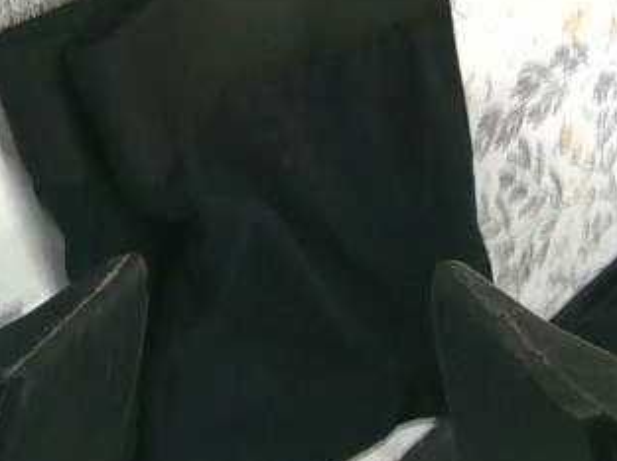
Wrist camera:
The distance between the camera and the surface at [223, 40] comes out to 230 mm.
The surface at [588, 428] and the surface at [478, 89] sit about 283 mm from each other.
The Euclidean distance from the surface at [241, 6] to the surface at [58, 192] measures 77 mm.
